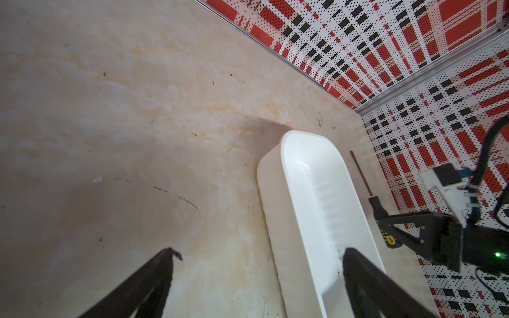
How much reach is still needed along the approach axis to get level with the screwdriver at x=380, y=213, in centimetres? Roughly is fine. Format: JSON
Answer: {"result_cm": 20}
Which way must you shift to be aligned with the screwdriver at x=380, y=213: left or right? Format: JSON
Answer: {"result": "right"}
